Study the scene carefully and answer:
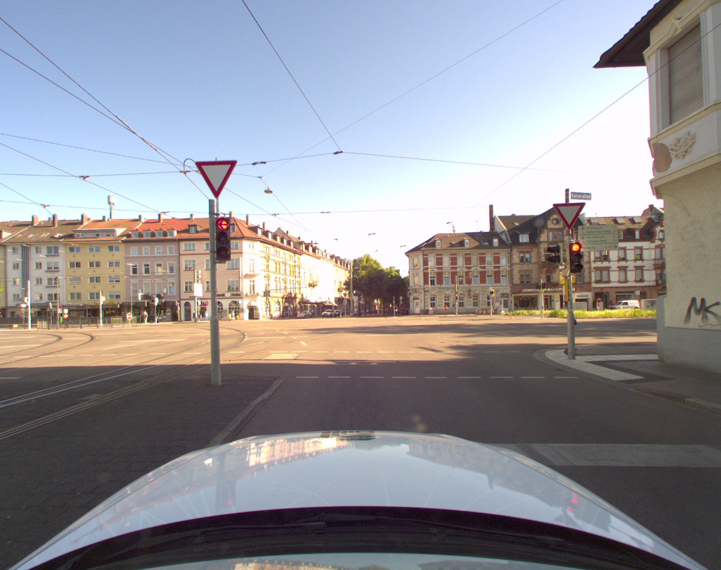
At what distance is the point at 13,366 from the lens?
8356 millimetres

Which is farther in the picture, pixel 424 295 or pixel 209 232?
pixel 424 295

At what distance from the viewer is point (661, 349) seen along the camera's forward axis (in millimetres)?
8025

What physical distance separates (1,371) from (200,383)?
6.07 meters

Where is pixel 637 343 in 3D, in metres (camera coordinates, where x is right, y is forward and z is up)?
(9.58, 11.91, -2.03)

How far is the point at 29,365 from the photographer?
848cm

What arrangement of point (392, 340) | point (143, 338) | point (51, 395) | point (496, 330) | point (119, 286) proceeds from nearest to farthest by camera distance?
point (51, 395) → point (392, 340) → point (143, 338) → point (496, 330) → point (119, 286)

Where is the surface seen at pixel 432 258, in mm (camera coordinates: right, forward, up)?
(12427, 58840, 4485)

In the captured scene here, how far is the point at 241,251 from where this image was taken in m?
57.5

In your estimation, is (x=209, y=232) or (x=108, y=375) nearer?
(x=209, y=232)

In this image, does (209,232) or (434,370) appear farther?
(434,370)

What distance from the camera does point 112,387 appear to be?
5.86 m

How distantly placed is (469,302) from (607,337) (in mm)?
44386

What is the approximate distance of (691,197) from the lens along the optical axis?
7354 mm

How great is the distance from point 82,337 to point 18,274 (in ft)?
193

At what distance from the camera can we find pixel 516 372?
24.7 feet

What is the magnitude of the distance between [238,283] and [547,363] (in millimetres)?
55410

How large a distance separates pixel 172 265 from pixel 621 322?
61.7 m

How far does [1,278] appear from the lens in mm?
55445

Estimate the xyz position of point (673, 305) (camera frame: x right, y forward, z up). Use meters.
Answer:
(6.98, 7.77, -0.49)

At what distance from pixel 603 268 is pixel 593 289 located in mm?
3940

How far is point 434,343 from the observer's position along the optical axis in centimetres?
1304

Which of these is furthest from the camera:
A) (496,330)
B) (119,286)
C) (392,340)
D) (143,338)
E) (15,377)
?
(119,286)
